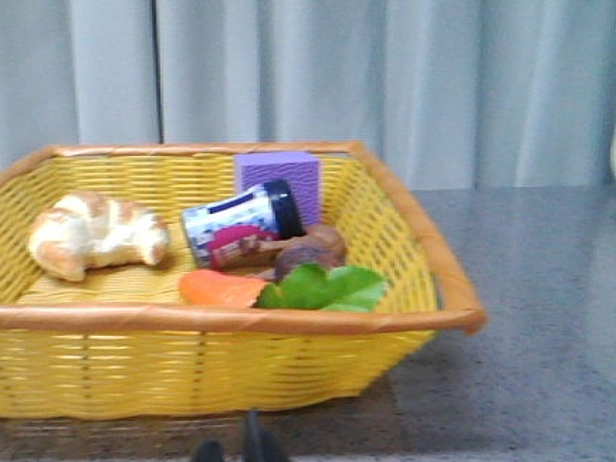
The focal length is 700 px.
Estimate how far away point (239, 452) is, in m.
0.105
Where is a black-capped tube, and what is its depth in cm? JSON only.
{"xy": [240, 221], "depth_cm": 46.9}
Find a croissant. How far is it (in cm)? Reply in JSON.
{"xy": [98, 234], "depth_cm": 49.3}
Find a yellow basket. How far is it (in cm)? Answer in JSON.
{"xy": [132, 350], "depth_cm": 27.2}
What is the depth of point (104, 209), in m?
0.498
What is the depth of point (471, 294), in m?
0.275
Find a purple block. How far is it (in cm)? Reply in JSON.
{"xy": [305, 177], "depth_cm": 51.7}
